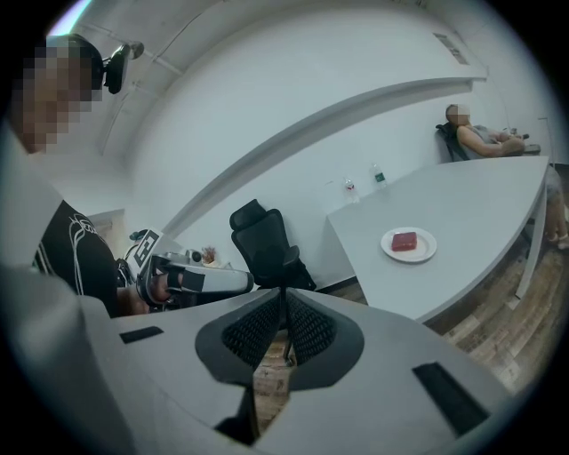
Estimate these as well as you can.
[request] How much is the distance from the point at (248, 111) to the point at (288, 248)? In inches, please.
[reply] 45.1
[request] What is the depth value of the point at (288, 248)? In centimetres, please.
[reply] 107.8
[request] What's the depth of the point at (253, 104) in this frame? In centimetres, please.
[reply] 82.2
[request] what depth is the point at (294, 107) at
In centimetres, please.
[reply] 78.2
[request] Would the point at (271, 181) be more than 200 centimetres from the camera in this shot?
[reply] no
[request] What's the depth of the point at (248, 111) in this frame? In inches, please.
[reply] 33.2
